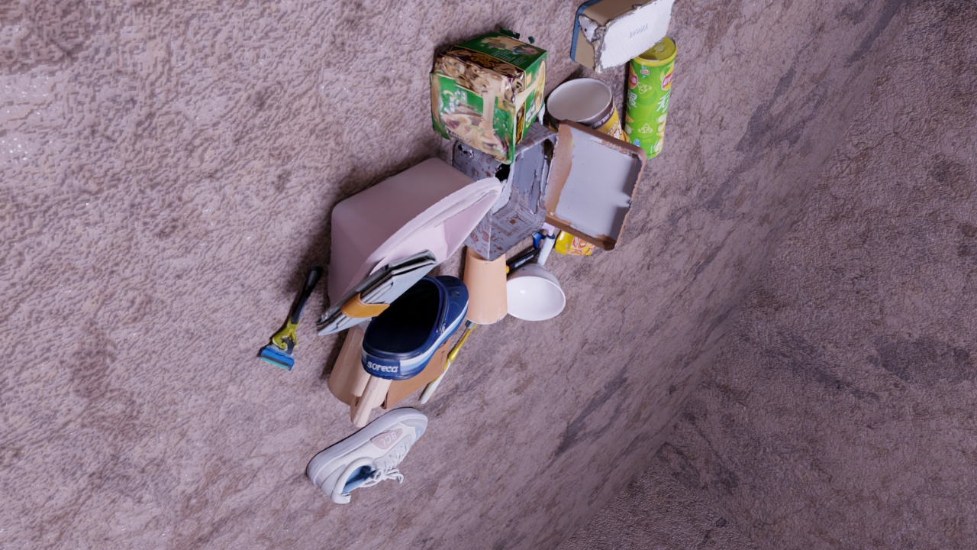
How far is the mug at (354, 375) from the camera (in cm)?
95.4
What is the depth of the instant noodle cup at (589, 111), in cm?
102.1
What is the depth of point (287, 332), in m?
0.84
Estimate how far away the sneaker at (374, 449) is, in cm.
116.1
